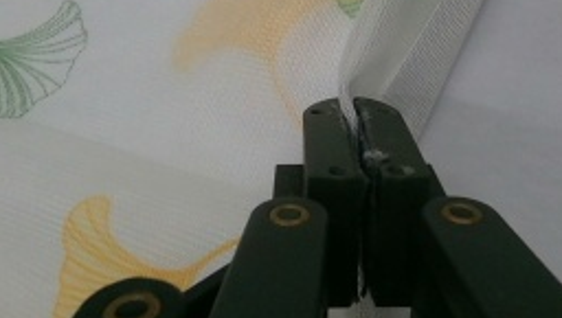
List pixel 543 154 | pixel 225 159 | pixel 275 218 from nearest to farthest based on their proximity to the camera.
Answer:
pixel 275 218
pixel 543 154
pixel 225 159

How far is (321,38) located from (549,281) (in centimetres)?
7.6

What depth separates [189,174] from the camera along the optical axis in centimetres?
13.3

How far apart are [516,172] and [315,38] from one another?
5.5cm

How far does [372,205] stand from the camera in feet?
0.256

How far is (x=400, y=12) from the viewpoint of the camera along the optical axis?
0.327ft

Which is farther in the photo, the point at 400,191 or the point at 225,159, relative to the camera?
the point at 225,159

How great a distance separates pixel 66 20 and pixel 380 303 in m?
0.124

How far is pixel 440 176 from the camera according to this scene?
0.100 meters

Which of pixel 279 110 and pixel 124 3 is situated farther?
pixel 124 3

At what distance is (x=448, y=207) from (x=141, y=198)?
3.52 inches

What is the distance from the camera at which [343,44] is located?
0.109m

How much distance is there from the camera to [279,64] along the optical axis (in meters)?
0.116

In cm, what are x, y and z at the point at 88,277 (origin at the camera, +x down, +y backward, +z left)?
(2.7, -11.6, 4.4)

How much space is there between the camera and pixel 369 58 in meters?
0.100

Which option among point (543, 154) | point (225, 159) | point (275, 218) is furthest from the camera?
point (225, 159)

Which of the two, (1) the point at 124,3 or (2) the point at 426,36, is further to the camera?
(1) the point at 124,3

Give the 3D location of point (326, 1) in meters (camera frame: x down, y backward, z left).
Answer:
(-0.040, -0.117, -0.011)

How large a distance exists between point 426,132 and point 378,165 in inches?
1.28

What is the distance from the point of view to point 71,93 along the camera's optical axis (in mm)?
144

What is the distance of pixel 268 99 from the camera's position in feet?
0.377

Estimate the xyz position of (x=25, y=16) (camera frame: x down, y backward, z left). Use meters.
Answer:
(-0.044, -0.150, 0.078)

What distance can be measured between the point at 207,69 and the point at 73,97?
0.042m
